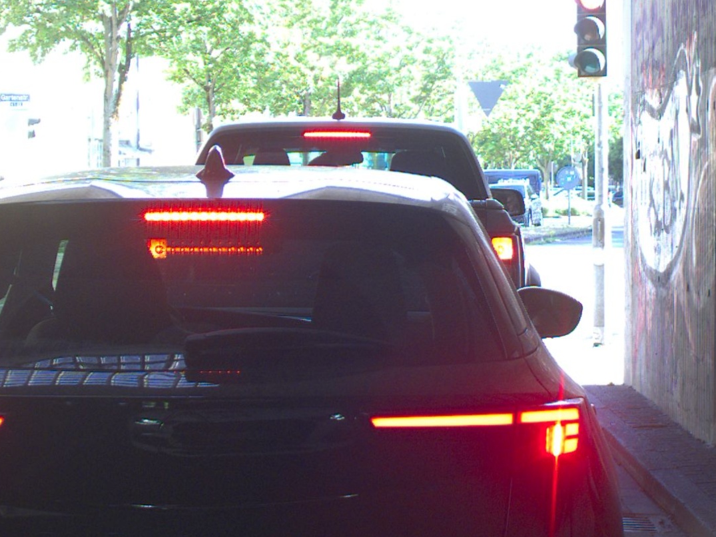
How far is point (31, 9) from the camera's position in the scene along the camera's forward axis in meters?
57.1

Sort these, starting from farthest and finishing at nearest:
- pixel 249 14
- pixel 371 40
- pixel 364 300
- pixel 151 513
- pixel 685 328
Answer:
pixel 371 40, pixel 249 14, pixel 685 328, pixel 364 300, pixel 151 513

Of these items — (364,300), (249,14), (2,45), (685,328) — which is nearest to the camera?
(364,300)

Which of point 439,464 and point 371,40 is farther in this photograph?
point 371,40

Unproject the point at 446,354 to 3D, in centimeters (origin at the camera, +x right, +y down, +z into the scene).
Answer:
(18, 17, 454)

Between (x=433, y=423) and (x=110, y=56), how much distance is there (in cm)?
6456

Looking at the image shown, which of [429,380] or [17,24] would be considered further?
[17,24]

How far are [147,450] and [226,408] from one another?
0.18 m

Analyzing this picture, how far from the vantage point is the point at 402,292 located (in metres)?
4.74

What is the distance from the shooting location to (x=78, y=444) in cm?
429

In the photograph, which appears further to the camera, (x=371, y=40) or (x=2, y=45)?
(x=371, y=40)

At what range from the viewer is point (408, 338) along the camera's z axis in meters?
4.59

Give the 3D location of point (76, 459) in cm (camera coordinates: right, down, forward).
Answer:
(-52, 35, 427)

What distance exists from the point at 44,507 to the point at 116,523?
15cm

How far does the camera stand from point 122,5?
58409 millimetres

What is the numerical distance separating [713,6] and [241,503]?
8858 millimetres

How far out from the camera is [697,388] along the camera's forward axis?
13.2 m

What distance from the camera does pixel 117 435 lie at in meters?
4.27

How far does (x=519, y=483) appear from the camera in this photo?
4.40 meters

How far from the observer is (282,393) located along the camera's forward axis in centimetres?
447

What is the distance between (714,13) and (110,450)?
8.80 m

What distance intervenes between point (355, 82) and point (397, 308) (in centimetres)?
7475

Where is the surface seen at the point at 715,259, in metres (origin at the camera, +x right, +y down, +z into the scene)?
(1.97, -0.05, 12.56)
